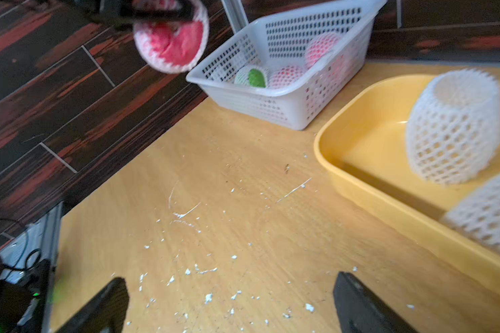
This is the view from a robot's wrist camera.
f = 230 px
Operator: Say how far the tool tip is from the white perforated plastic basket at 284,112. Use inches. Leave out the unit.
Robot: 11.8
